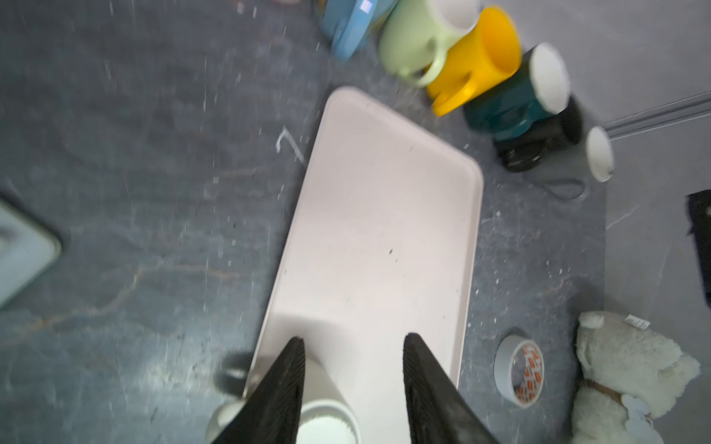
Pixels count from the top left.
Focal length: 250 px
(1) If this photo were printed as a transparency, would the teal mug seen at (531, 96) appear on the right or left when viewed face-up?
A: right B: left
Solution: A
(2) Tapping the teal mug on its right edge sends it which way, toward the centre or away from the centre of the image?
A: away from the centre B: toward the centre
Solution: B
